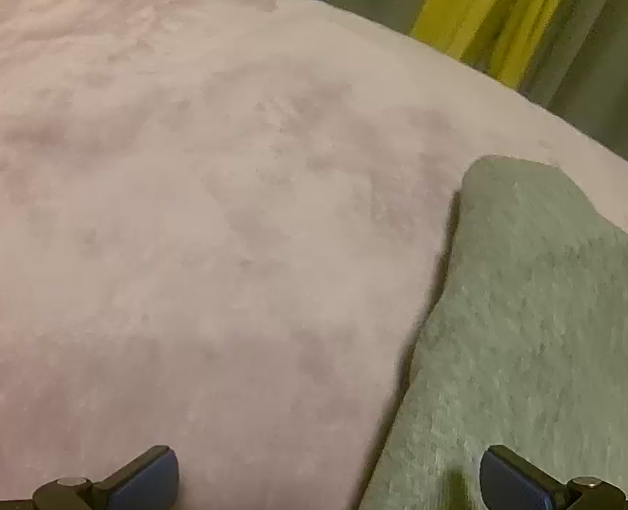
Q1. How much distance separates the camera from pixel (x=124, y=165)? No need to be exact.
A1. About 26cm.

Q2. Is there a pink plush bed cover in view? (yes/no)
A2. Yes

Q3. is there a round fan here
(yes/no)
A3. No

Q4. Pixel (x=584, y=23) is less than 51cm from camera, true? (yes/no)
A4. No

